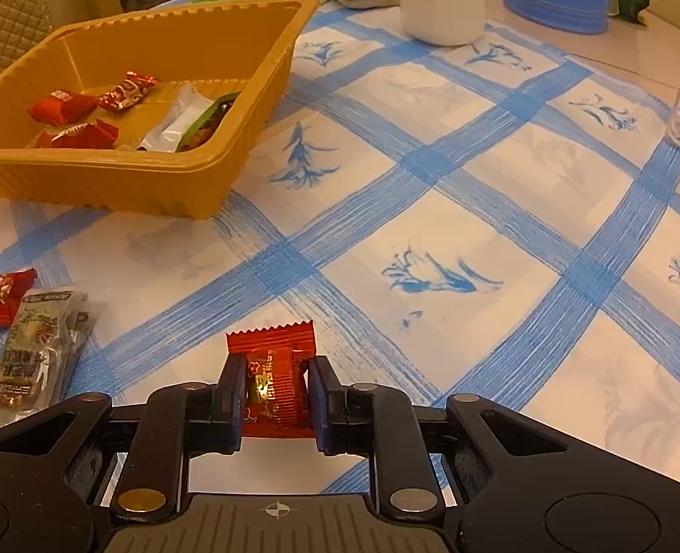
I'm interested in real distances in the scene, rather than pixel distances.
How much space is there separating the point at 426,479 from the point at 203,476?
13.4cm

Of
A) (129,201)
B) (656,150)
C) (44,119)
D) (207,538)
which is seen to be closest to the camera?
(207,538)

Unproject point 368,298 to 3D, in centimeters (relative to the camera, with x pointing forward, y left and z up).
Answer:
(22.0, -1.3, -1.0)

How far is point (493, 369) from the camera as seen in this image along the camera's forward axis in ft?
0.636

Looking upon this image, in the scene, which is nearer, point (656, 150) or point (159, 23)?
point (656, 150)

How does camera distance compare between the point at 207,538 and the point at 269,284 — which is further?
the point at 269,284

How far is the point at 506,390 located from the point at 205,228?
0.179 metres

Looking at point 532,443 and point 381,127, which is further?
point 381,127

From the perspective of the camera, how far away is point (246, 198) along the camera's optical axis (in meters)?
0.266

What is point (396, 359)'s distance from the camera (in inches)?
7.86

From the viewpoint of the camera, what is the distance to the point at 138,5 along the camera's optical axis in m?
1.067

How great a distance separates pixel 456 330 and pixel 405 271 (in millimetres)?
40

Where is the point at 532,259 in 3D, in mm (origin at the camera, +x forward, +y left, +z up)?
(229, -101, 8)

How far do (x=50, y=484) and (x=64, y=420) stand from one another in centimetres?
2.4

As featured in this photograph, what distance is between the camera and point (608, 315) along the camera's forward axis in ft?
0.672

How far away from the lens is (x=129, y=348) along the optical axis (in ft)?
0.679

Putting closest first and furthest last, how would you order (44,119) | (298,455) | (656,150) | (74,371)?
1. (298,455)
2. (74,371)
3. (656,150)
4. (44,119)

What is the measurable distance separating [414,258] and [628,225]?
0.139m

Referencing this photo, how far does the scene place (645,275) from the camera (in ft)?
0.714

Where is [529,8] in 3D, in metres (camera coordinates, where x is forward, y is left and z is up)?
(0.420, -0.220, 0.288)

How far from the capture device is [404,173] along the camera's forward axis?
27.2cm

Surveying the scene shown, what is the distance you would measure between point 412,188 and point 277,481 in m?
0.174

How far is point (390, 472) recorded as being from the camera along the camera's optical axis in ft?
0.222
